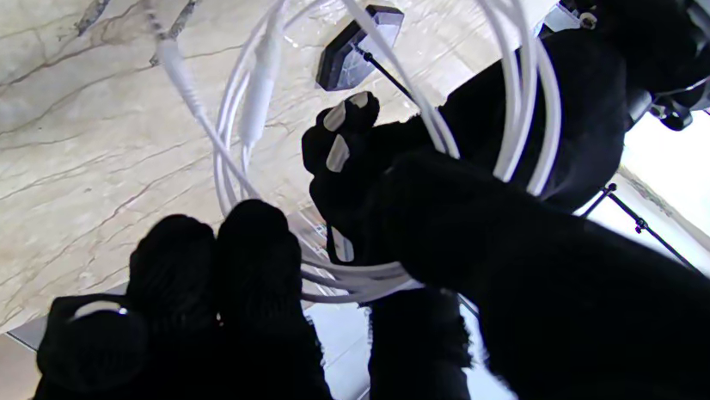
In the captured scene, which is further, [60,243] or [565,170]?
[60,243]

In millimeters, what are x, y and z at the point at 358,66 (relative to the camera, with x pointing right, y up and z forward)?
(2, 127, 459)

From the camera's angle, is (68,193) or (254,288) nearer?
(254,288)

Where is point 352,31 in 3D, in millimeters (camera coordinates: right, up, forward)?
(-4, 146, 414)

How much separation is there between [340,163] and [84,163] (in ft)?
0.68

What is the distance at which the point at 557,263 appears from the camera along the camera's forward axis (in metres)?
0.07

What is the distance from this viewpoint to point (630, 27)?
0.21m

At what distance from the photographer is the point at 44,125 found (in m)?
0.25

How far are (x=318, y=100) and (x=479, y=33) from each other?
323mm

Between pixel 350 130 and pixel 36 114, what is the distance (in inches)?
7.12

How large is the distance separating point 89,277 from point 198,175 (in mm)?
147

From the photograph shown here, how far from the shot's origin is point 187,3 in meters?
0.26

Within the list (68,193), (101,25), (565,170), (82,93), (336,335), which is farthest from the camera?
(336,335)

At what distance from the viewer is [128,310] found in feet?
0.26

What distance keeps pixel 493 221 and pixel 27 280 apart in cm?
40.5

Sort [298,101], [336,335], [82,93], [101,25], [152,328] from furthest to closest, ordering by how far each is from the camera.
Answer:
[336,335] > [298,101] > [82,93] > [101,25] > [152,328]

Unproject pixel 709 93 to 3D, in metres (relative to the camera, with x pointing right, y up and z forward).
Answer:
(0.148, 0.045, 0.218)

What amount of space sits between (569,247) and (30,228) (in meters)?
0.35

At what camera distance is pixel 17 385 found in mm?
397

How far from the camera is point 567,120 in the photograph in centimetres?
18.1

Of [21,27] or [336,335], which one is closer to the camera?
[21,27]

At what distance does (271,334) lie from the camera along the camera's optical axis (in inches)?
3.58

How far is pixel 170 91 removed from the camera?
1.020 ft
